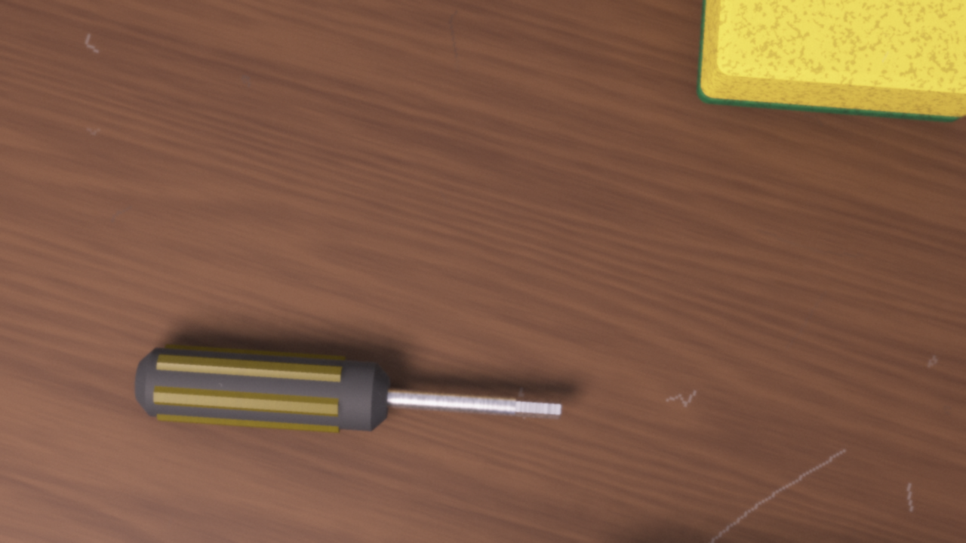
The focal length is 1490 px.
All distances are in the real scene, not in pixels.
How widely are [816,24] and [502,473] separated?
0.387 ft

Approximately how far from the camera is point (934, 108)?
0.324 metres

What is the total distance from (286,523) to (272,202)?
72 millimetres

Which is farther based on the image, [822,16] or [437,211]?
[437,211]

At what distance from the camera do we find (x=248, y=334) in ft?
1.097

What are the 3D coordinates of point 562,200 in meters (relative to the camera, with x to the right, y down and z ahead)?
(0.018, -0.016, 0.337)

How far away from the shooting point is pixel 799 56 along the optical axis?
30.5cm

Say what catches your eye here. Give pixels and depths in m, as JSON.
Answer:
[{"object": "screwdriver", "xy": [295, 391], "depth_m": 0.318}]

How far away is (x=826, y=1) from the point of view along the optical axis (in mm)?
306

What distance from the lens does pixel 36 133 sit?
33.8 cm

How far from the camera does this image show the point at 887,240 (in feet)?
1.101

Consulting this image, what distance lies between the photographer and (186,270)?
1.101 feet

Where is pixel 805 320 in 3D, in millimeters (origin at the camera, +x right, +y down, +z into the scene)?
(72, 11, 334)

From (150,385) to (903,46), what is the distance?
172mm

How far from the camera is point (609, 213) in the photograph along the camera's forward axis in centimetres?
33.6

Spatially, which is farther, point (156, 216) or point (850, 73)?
point (156, 216)

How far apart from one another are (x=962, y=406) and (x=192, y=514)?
173 mm
